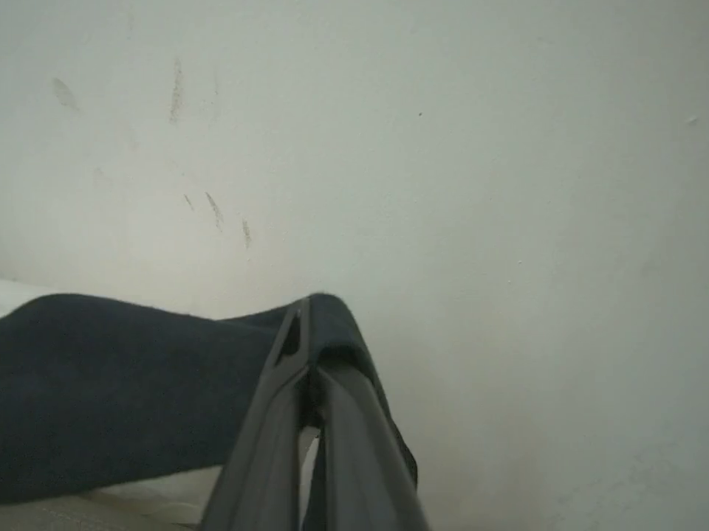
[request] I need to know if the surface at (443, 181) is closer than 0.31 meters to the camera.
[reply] yes
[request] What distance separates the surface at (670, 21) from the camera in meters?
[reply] The z-distance from the camera to the surface at (670, 21) is 0.129 meters.
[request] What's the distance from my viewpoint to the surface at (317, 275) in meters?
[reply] Seen from the camera, the surface at (317, 275) lies at a depth of 0.189 meters.
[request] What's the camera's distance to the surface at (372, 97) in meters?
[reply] Along the camera's viewing axis, the surface at (372, 97) is 0.147 meters out.
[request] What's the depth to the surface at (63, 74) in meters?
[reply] Relative to the camera, the surface at (63, 74) sits at a depth of 0.147 meters.
